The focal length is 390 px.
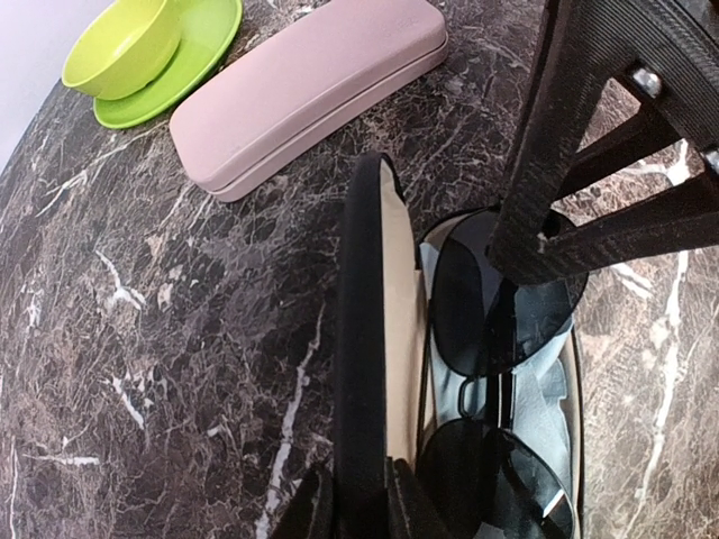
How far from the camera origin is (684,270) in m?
0.136

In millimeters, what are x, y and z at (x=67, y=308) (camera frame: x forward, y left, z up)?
(231, 207, -27)

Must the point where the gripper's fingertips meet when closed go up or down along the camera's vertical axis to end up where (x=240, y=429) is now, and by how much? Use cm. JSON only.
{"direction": "down", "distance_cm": 2.4}

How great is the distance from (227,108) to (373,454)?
0.185 metres

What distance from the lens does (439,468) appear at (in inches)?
4.49

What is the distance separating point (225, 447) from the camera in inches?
6.85

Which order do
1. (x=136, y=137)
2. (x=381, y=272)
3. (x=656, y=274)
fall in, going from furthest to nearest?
(x=136, y=137)
(x=656, y=274)
(x=381, y=272)

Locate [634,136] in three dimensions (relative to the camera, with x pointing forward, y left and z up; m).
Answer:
(0.098, -0.094, 0.044)

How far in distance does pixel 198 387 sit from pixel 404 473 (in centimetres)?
14.3

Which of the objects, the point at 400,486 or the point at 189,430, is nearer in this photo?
the point at 400,486

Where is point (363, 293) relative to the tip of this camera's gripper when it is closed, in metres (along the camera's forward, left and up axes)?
(0.002, -0.001, 0.048)

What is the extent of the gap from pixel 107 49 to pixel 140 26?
1.45 inches

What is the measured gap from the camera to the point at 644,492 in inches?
4.61

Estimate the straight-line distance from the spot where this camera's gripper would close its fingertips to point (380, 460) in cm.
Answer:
2.1

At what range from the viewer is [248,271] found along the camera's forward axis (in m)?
0.195

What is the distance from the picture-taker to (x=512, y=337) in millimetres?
123

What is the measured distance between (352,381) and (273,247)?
0.122 meters

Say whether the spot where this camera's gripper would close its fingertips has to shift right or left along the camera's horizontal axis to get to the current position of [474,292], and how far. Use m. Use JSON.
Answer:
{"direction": "right", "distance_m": 0.042}

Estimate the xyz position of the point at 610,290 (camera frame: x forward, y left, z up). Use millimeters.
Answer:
(145, -116, -9)

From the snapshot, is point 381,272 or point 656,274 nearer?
point 381,272

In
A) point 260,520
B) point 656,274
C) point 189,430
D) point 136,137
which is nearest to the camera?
point 656,274

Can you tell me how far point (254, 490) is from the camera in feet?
0.540

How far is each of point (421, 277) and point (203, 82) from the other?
21.4 cm

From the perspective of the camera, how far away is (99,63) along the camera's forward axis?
256 millimetres

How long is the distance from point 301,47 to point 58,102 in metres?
0.340

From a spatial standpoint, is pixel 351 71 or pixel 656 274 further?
pixel 351 71

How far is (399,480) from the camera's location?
0.075m
